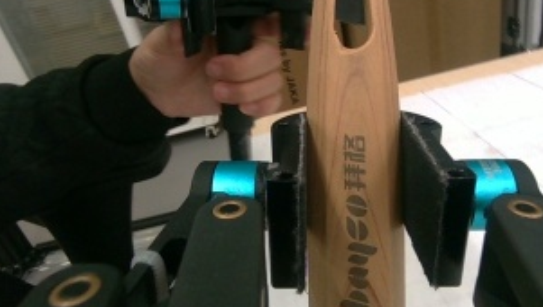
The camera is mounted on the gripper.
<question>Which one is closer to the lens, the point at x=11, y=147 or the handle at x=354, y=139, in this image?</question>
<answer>The handle at x=354, y=139 is in front.</answer>
